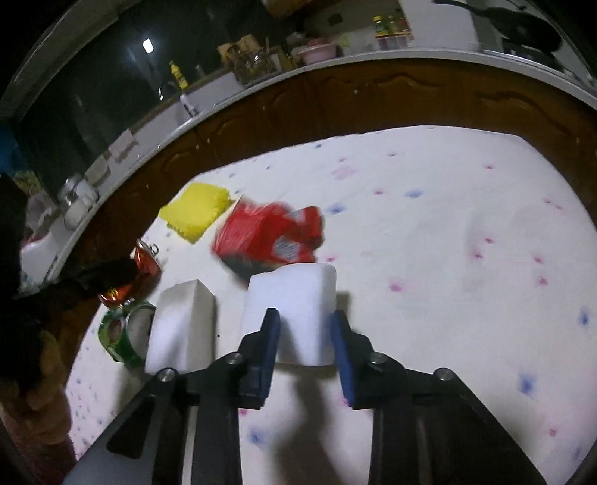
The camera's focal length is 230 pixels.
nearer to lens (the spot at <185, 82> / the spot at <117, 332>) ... the spot at <117, 332>
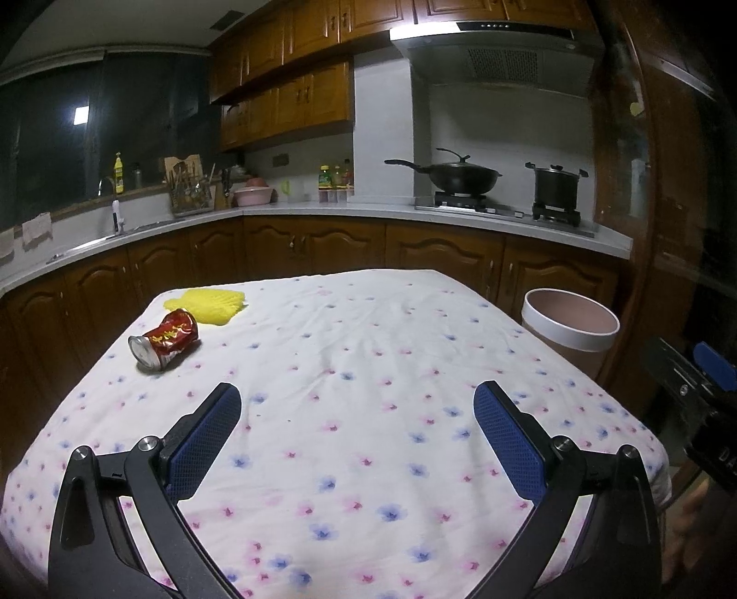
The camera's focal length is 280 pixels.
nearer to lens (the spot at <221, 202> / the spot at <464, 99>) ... the spot at <464, 99>
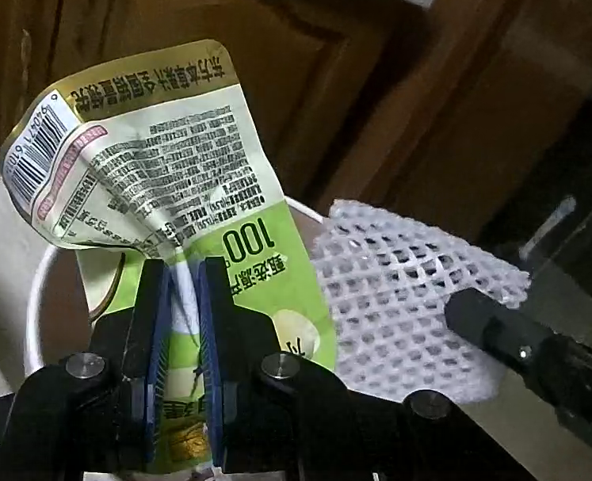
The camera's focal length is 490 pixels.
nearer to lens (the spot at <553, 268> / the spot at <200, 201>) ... the spot at <200, 201>
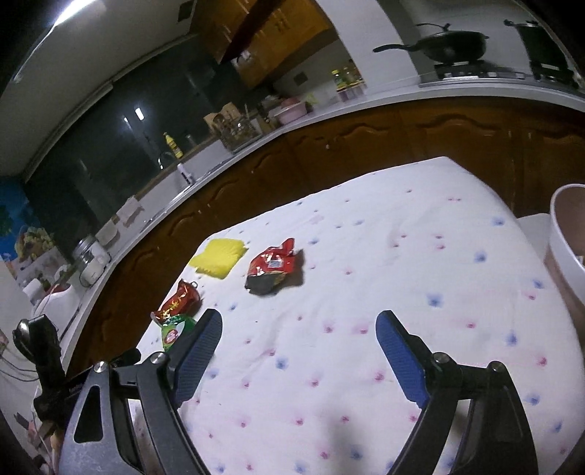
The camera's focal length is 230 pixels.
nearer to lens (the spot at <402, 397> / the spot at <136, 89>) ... the spot at <402, 397>
